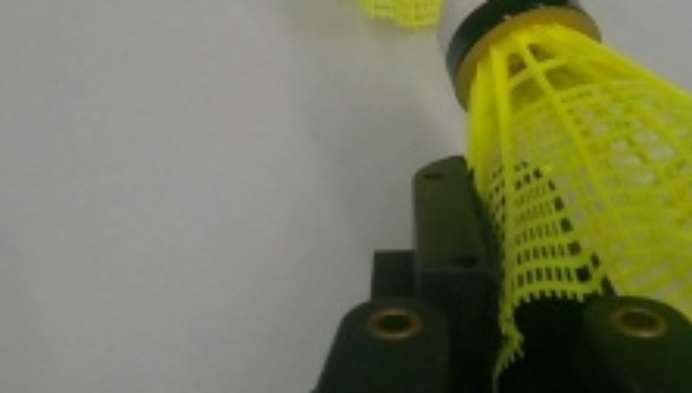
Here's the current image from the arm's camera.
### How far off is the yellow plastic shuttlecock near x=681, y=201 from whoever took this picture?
Around 0.086 m

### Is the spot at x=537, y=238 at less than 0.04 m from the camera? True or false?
False

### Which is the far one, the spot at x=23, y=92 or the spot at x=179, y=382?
The spot at x=23, y=92

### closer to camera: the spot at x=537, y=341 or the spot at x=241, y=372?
The spot at x=537, y=341

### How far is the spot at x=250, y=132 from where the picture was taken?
Around 0.162 m

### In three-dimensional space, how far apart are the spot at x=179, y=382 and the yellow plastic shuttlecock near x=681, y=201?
Around 0.098 m

